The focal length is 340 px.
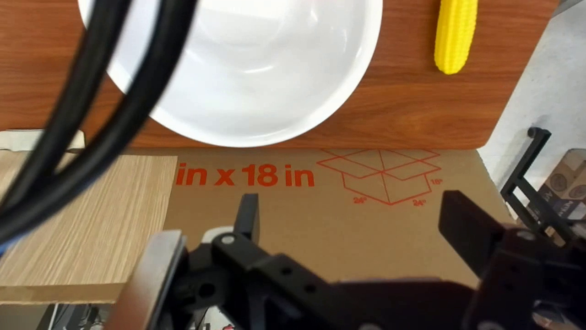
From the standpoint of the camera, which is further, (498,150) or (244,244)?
(498,150)

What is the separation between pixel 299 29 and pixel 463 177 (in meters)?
0.242

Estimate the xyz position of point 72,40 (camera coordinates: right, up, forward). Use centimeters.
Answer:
(-20.5, 11.7, 31.1)

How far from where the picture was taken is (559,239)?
1.208 meters

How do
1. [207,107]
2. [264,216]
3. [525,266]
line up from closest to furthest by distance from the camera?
[525,266] → [207,107] → [264,216]

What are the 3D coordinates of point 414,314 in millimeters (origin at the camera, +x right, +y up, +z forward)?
(31, -37, 85)

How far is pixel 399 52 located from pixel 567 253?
10.04 inches

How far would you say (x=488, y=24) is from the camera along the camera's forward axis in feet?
1.031

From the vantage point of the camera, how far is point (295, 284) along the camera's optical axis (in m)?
0.087

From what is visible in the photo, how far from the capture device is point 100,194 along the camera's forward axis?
0.370m

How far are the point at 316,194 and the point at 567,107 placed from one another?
1184mm

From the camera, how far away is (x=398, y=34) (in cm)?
31.7

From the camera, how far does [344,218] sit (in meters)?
0.346

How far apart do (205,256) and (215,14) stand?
0.240m

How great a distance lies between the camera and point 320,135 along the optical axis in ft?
1.254

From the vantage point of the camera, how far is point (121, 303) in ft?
0.288

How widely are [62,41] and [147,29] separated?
10.0 centimetres

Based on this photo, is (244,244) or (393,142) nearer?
(244,244)

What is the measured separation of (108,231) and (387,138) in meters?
0.316

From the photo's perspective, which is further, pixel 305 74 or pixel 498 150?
pixel 498 150

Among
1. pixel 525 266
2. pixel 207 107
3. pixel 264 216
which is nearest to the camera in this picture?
pixel 525 266

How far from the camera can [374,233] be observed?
1.099ft

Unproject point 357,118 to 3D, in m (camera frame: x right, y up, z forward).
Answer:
(0.071, 0.053, 0.371)
